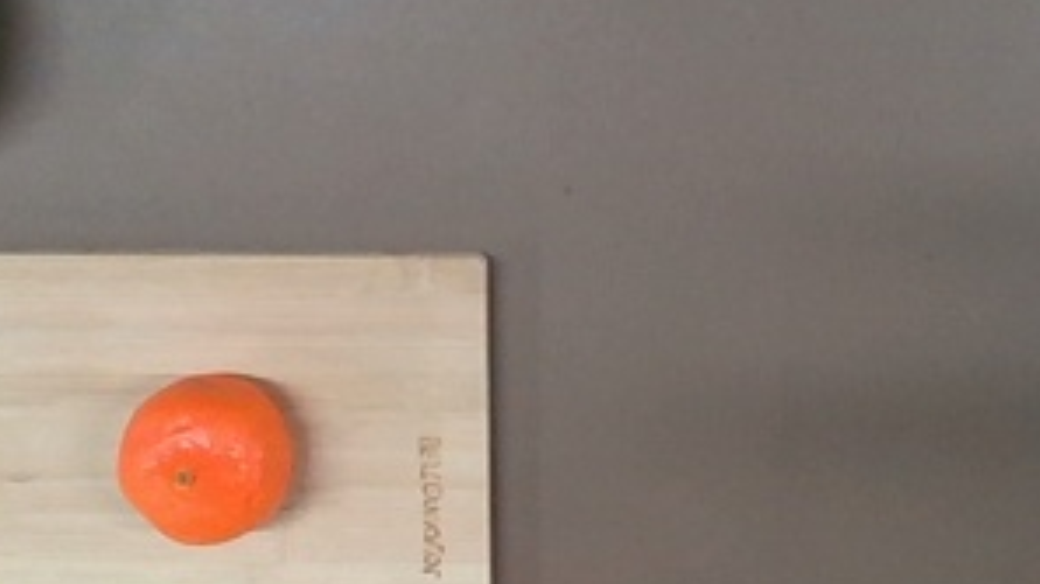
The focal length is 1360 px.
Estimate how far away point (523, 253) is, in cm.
62.7
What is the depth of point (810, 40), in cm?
60.4
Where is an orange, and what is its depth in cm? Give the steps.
Position in the image: (204, 456)
Opposite edges: (120, 459), (295, 459)
Size in the image = 295 - 120 = 175 px
Real size ~ 7.5 cm
Depth = focal length * real size / size in the image = 1360 * 7.5 / 175 = 58.3 cm
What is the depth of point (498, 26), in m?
0.61
